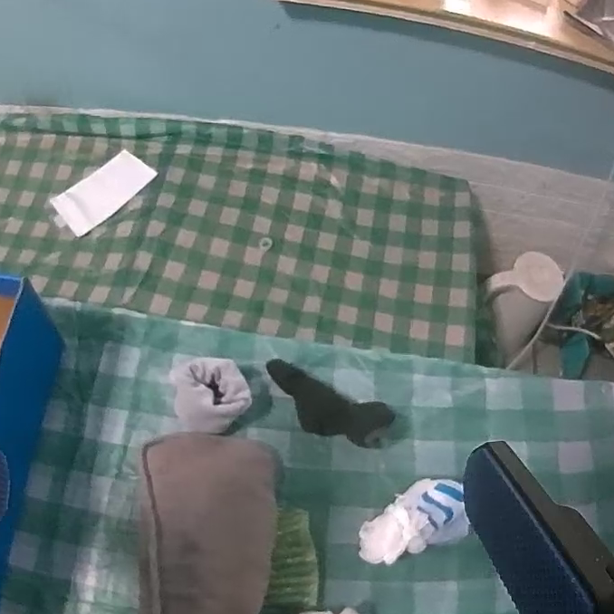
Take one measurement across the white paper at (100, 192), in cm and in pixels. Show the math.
Physical size ≈ 19.6 cm
Endpoints: (60, 221), (144, 162)
Size in pixels = √((144 − 60)² + (221 − 162)²) = 103 px
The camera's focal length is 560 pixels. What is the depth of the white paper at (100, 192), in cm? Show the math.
Depth = focal length × physical size ÷ size in pixels = 560 × 19.6 ÷ 103 = 106.6 cm
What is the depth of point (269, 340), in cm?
49.2
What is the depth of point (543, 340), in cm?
122.9
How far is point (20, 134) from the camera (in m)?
1.110
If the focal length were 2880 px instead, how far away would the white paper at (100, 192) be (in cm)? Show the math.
Depth = focal length × physical size ÷ size in pixels = 2880 × 19.6 ÷ 103 = 548.0 cm
